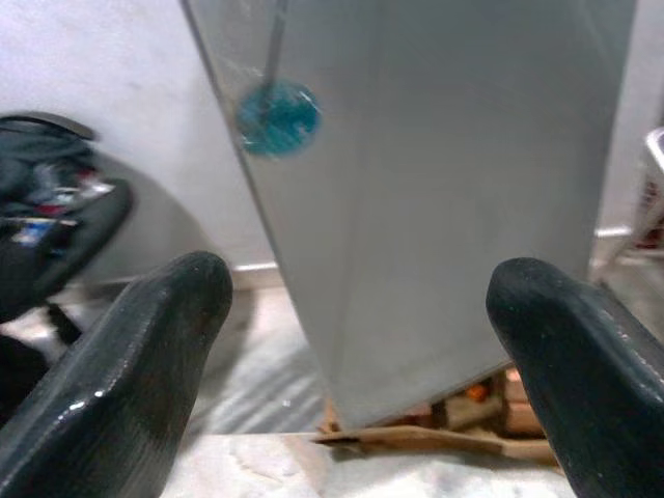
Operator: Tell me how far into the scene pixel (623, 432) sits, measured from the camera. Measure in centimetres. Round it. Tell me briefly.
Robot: Measured from the camera, pixel (623, 432) is 6 cm away.
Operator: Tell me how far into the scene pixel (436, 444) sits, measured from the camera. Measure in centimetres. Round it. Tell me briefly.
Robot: Measured from the camera, pixel (436, 444) is 82 cm away.
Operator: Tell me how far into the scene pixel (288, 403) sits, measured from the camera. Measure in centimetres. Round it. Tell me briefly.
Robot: Measured from the camera, pixel (288, 403) is 99 cm away.
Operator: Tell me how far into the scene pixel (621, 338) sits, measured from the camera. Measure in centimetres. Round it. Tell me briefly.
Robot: Measured from the camera, pixel (621, 338) is 6 cm away.
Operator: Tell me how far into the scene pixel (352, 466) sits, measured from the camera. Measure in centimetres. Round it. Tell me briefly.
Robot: Measured from the camera, pixel (352, 466) is 84 cm away.
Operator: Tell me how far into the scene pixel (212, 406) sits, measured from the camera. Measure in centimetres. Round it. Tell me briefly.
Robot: Measured from the camera, pixel (212, 406) is 104 cm away.
